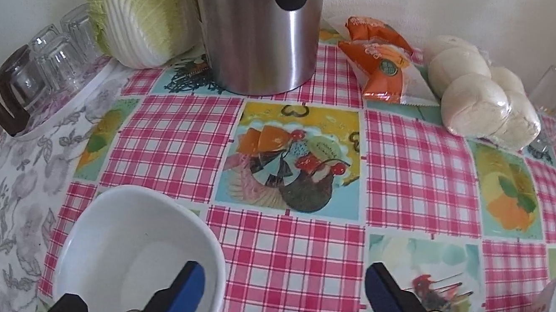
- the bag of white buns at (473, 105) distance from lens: 7.5 inches
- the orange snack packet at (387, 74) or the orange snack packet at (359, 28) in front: the orange snack packet at (387, 74)
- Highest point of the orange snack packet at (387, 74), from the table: 1.7 inches
